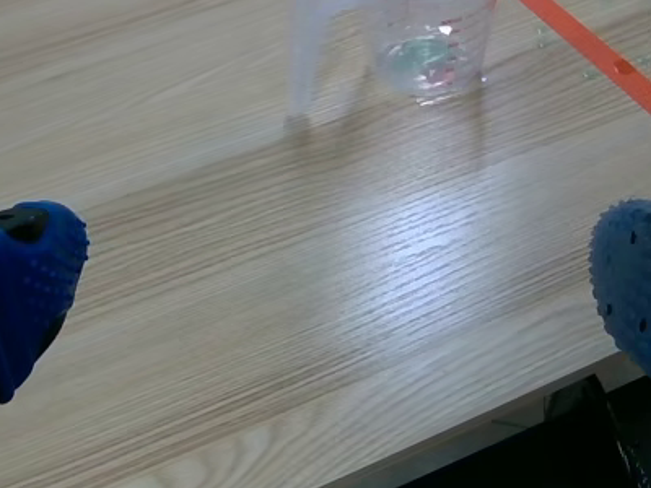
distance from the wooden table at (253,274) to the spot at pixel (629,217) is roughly 256 millimeters
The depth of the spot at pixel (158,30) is 475 millimeters.
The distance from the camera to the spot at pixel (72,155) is 403 millimeters.
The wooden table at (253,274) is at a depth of 342 millimeters.
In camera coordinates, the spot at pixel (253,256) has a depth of 348 millimeters.
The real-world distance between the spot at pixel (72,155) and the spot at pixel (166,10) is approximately 158 millimeters.
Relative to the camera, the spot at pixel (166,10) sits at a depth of 488 millimeters.
